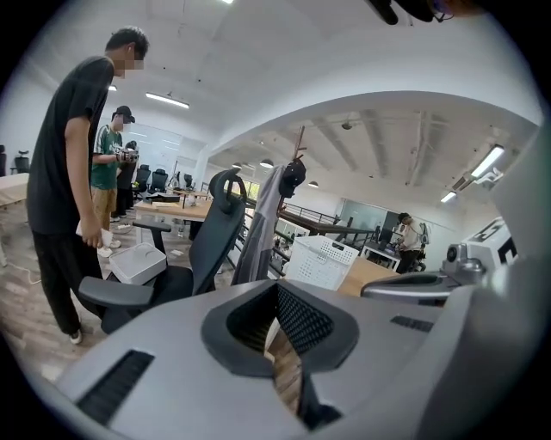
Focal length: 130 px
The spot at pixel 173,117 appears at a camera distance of 265 cm.
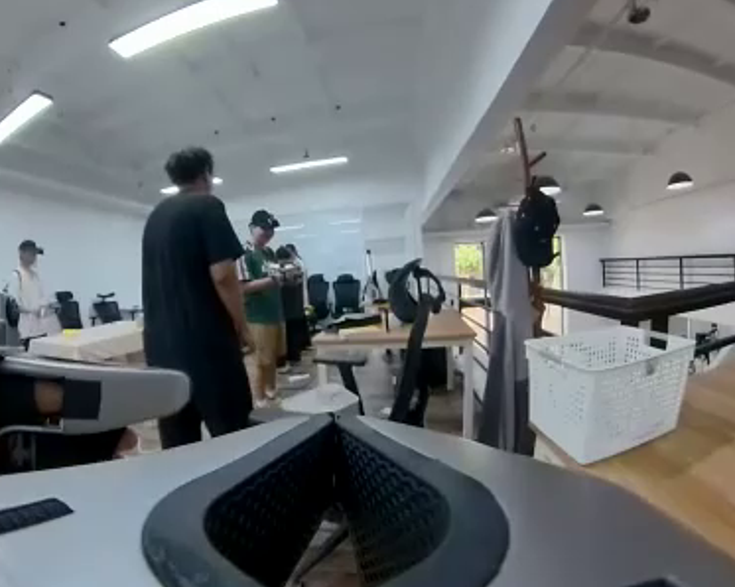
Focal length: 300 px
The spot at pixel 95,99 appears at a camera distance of 223 cm.
